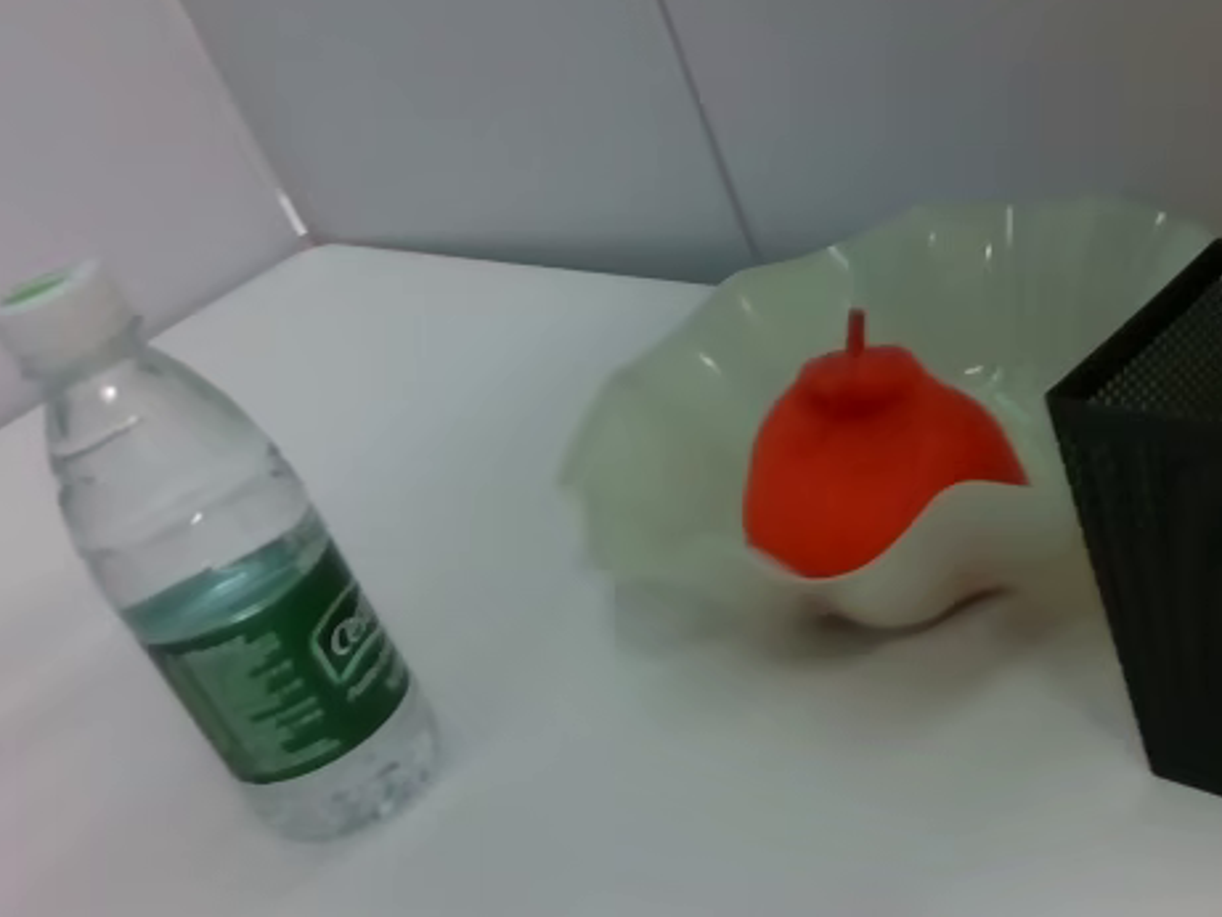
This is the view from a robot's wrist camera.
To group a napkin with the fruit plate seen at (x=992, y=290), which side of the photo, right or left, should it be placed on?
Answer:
right
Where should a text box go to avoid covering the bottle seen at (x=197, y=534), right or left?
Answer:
right
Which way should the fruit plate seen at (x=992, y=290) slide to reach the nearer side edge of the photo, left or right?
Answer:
right
